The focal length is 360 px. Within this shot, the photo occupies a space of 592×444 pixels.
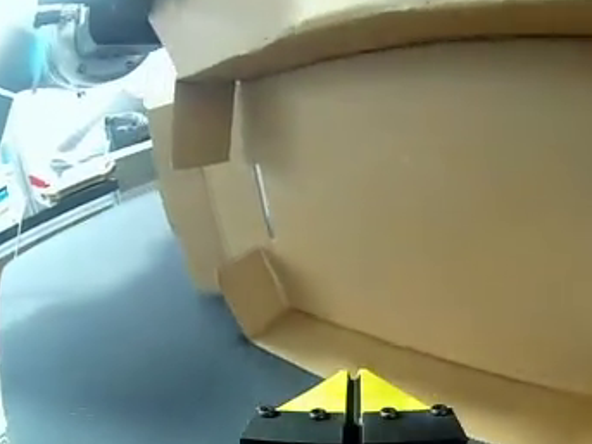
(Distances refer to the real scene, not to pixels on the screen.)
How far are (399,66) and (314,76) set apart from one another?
1.57 inches

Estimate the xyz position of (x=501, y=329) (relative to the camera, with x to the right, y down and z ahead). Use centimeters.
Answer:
(8.3, 4.4, 12.6)

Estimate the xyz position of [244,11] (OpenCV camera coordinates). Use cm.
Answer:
(-2.0, -7.3, 11.1)

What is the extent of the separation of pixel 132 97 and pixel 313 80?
3309mm

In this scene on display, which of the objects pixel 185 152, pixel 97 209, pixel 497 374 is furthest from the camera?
pixel 97 209

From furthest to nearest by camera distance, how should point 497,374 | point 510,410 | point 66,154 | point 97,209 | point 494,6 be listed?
point 66,154, point 97,209, point 497,374, point 510,410, point 494,6

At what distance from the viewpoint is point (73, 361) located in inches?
7.99

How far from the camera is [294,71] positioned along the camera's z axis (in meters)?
0.150

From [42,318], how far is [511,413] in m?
0.358

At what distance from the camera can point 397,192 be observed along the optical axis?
0.452 ft

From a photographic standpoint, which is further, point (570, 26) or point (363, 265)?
point (363, 265)

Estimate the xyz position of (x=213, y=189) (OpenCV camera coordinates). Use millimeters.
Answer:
(-51, -20, 218)

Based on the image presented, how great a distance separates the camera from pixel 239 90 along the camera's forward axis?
0.592 ft

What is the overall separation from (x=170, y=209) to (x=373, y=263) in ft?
0.481

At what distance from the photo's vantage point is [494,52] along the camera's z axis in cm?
9.0

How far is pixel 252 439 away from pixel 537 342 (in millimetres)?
115

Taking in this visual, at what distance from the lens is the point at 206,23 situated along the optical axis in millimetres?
128

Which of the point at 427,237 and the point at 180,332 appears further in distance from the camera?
the point at 180,332

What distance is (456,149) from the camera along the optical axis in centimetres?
11.3

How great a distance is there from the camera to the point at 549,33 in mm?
71

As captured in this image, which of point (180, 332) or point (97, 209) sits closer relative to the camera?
point (180, 332)

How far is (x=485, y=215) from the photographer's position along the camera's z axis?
115 millimetres

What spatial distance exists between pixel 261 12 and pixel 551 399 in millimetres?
186
